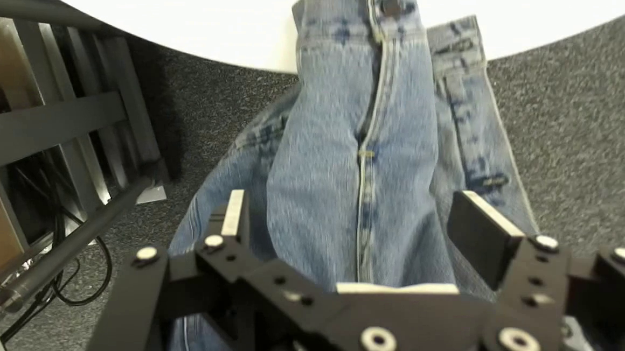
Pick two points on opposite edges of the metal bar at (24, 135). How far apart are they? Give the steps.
Physical span ≈ 7.9 cm
Edge pixels: (16, 110), (31, 153)
Span in pixels = √((31 − 16)² + (153 − 110)²) = 46 px
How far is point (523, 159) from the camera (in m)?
1.132
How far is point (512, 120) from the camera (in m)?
1.101
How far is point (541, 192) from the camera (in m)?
1.159
